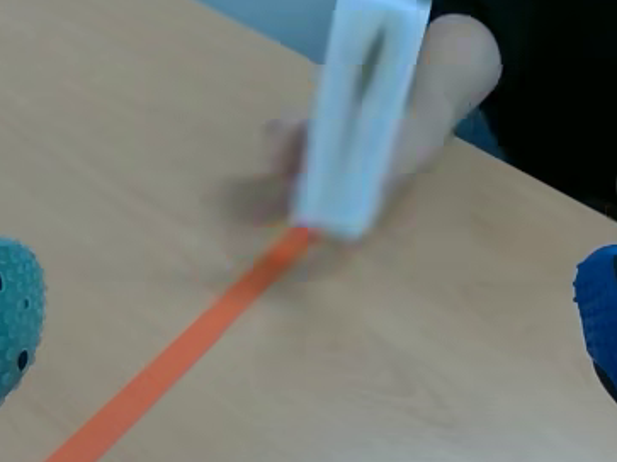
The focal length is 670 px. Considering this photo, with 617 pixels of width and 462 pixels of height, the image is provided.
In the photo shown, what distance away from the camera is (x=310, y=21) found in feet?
3.662

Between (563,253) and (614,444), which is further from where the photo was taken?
(563,253)

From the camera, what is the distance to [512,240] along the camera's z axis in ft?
1.782

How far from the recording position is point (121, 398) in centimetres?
38.1

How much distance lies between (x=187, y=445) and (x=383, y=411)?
0.118m

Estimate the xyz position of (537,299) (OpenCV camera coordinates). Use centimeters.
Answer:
(17.7, 5.3, 49.8)

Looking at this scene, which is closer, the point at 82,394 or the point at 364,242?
the point at 82,394

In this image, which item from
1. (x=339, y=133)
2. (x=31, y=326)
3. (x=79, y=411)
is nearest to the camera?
(x=31, y=326)

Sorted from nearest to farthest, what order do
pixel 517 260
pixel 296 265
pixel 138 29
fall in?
pixel 296 265 < pixel 517 260 < pixel 138 29

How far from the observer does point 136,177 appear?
0.510 meters

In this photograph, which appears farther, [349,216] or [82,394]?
[349,216]

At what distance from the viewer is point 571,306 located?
1.644 ft

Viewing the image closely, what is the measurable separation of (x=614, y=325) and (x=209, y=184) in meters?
0.441

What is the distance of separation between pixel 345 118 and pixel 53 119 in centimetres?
26.2

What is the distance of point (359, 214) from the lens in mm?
426

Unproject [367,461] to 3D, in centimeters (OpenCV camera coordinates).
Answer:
(3.4, 13.3, 37.9)

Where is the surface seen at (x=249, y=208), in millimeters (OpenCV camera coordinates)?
(-44, -17, 510)

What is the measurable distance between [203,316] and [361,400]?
0.372 feet

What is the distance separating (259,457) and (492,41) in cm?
44.1

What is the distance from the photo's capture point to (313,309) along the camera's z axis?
45.1 cm

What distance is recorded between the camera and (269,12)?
3.628ft

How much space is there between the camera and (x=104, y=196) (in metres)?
0.491

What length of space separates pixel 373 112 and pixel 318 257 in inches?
5.16
